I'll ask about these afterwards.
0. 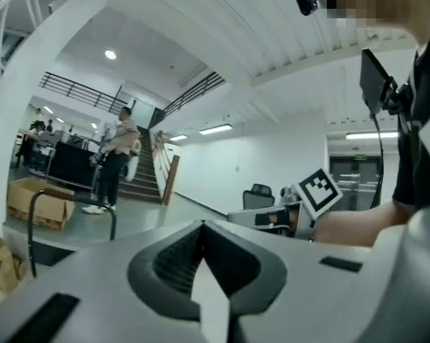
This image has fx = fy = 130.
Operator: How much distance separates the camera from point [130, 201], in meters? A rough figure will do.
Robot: 2.5 m
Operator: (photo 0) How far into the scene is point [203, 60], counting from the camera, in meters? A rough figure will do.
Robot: 1.4 m
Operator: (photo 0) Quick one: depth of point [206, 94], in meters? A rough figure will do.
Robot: 2.8 m
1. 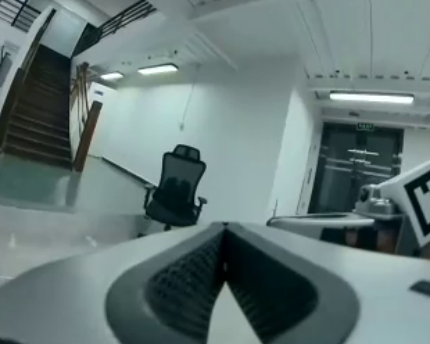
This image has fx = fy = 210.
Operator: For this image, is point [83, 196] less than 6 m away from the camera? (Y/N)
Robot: Y
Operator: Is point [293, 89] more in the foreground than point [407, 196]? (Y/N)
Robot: N
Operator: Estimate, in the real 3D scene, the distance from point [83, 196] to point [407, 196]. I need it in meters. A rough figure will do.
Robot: 2.9 m
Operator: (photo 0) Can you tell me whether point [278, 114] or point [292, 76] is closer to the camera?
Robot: point [292, 76]
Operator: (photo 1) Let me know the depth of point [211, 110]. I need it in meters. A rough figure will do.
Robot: 3.4 m
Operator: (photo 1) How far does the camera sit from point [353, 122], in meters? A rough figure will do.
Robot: 4.1 m
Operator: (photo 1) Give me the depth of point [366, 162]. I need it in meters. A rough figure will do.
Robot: 4.1 m
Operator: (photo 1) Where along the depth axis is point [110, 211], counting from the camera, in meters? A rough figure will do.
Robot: 2.3 m
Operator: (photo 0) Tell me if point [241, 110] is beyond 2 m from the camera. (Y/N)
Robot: Y
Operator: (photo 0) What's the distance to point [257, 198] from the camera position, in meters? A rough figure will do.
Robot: 2.0 m
